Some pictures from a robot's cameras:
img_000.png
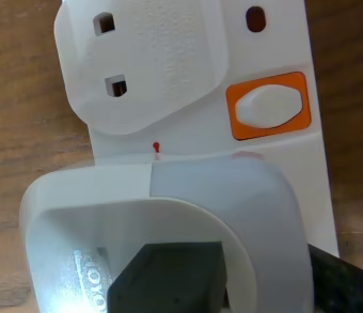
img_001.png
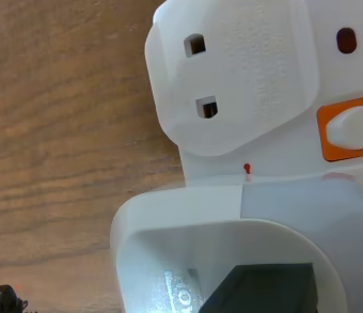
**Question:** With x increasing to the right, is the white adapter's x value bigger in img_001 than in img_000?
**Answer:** yes

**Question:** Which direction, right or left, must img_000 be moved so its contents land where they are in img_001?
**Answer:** right

